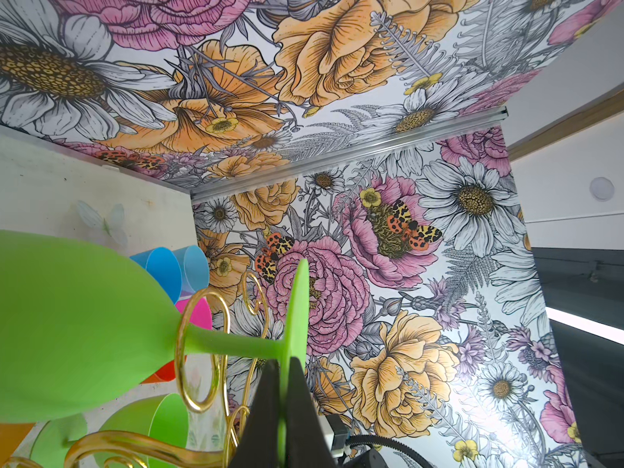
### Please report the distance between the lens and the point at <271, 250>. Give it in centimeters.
85.1 cm.

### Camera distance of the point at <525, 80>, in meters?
0.668 m.

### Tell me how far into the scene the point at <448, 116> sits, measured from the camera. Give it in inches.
30.3 in.

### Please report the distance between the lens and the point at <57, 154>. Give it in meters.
0.382 m.

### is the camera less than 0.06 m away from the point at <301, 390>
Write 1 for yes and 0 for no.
0

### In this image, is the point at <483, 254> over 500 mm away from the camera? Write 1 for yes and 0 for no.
1

